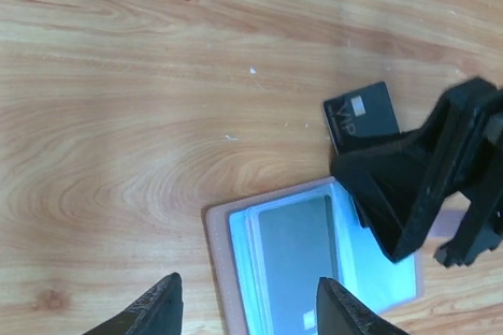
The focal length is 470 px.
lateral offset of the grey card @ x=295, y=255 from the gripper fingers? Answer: right 2.6 centimeters
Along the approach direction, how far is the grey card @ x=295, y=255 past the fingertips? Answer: 8.5 centimeters
